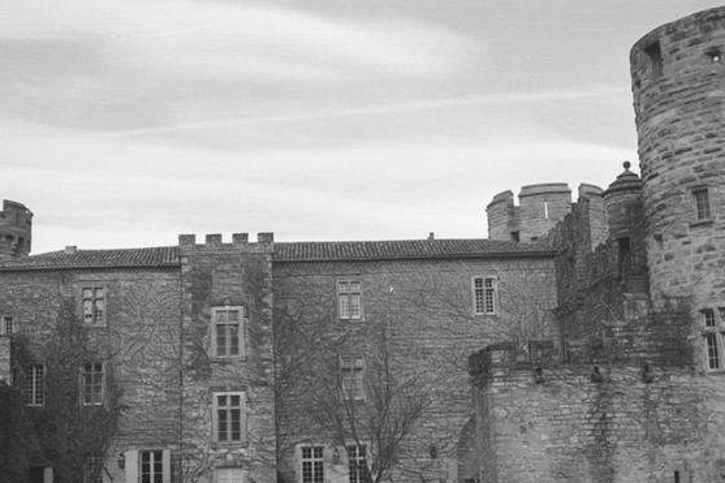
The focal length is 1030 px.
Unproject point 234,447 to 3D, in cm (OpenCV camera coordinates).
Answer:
(-422, 681, 3397)

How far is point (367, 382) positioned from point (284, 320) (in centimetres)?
364

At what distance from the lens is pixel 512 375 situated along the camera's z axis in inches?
901

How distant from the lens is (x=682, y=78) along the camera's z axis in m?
24.3

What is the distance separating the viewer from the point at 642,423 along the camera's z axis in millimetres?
23102

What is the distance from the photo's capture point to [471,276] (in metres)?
37.2

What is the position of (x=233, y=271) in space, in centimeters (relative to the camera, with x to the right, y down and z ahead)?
(-442, 103, 3522)

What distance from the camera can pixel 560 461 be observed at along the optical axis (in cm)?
2266

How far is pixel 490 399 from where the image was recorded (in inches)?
906

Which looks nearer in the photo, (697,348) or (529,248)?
(697,348)

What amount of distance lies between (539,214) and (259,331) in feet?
63.4

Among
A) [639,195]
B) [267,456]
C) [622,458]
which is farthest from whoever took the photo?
[267,456]

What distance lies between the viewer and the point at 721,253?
23.5m

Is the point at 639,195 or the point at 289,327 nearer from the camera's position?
the point at 639,195

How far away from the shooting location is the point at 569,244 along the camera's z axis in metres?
35.8

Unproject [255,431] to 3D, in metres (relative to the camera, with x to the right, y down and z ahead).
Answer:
(-3.56, 6.35, 34.29)

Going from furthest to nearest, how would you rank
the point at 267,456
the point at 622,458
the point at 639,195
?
the point at 267,456
the point at 639,195
the point at 622,458

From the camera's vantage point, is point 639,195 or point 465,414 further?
point 465,414

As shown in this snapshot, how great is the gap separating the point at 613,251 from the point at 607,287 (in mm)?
1056

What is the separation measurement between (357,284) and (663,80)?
602 inches

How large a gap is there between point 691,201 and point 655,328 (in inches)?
120

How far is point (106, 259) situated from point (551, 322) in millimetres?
16091

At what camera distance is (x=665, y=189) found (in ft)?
80.8
